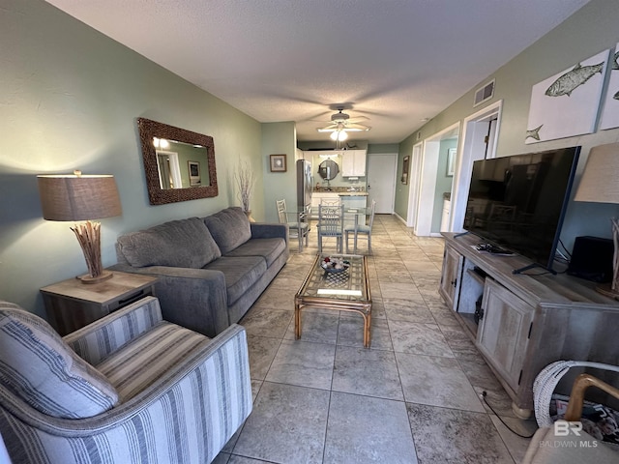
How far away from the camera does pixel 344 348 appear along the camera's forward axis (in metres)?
1.92

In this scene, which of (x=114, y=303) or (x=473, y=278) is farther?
(x=473, y=278)

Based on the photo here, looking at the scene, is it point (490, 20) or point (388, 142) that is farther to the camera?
point (388, 142)

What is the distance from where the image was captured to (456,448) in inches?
47.6

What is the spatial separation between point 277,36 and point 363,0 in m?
0.69

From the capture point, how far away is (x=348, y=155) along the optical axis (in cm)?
684

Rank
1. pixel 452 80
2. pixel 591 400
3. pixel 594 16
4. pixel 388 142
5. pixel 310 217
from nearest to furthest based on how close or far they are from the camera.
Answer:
pixel 591 400, pixel 594 16, pixel 452 80, pixel 310 217, pixel 388 142

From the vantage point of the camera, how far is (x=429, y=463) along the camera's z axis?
1144 mm

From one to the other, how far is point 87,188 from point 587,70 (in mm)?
3094

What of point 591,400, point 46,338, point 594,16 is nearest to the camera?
point 46,338

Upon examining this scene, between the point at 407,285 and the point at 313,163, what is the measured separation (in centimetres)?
557

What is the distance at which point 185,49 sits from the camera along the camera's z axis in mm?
2100

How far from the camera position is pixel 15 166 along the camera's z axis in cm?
143

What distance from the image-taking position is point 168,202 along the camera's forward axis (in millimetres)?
2564

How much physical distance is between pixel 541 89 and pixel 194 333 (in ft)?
9.68

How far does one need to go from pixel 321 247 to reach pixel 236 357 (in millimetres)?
3003

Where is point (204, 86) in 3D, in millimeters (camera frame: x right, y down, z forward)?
(-1243, -1725, 2951)

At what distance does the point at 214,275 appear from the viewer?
1.83 meters

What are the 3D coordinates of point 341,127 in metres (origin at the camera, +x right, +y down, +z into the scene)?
(0.55, -1.77, 4.20)

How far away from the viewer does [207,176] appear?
3240 mm

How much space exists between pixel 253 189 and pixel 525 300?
4125 mm

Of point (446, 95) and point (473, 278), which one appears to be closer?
point (473, 278)

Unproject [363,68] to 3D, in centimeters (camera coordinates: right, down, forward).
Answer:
(52, -160, 243)
